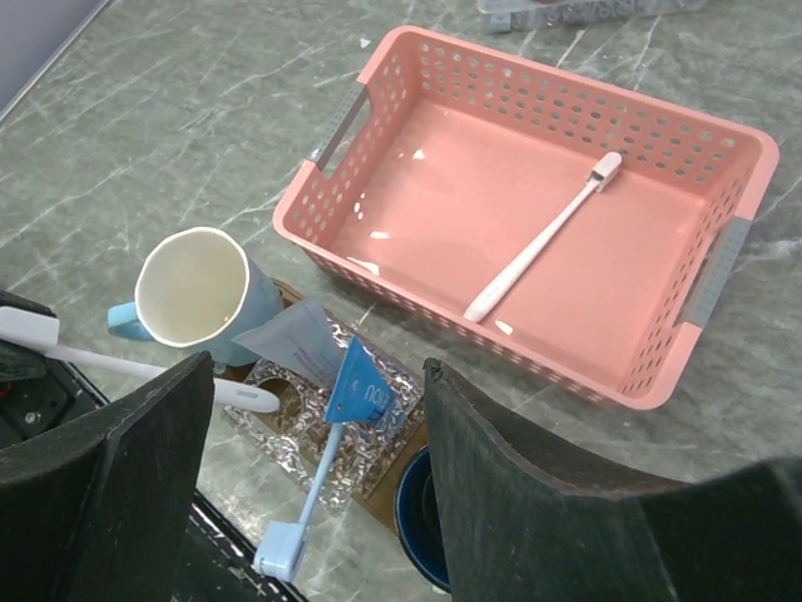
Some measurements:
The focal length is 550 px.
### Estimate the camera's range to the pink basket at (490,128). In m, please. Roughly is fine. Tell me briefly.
Estimated at 0.49 m.

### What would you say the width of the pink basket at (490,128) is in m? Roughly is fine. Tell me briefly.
About 0.30 m.

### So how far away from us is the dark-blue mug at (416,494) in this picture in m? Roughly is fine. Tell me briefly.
It's roughly 0.33 m from the lens.

